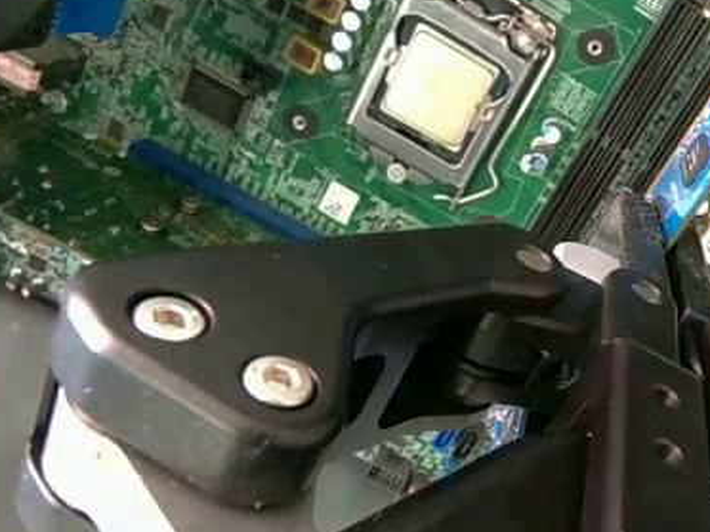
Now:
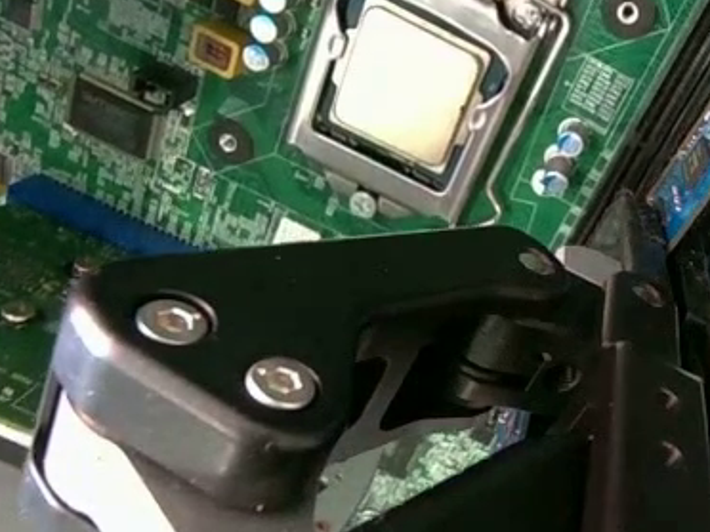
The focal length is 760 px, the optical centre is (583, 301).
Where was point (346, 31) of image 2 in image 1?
[400, 46]
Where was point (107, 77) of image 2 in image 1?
[215, 68]
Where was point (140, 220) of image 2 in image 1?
[221, 178]
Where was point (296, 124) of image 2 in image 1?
[355, 110]
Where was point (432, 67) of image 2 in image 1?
[458, 75]
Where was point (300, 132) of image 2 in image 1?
[357, 116]
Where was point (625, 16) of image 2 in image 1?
[592, 50]
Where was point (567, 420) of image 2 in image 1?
on the gripper
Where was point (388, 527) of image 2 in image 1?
on the gripper
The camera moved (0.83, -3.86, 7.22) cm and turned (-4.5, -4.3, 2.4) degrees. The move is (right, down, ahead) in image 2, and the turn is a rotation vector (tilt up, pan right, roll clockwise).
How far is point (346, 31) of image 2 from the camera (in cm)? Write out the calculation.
Match in image 1: (400, 46)
Lens distortion: small
Without the rotation = (400, 46) rotated by (4.5, 4.3, -2.4) degrees = (443, -11)
Parallax in x = 443 − 346 = 97 px
Pixels from centre = 443 − 583 = -140 px
Depth = (focal length × move right − pixels from centre × move ahead) ÷ parallax = (760 × 0.83 − (-140) × 7.22) ÷ 97 = (630.8 − (-1010.8)) ÷ 97 = 1641.6 ÷ 97 = 16.9 cm
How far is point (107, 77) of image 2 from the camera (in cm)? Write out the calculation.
Match in image 1: (215, 68)
Lens distortion: too large to triangulate
Estimated depth ≈ 18.6 cm
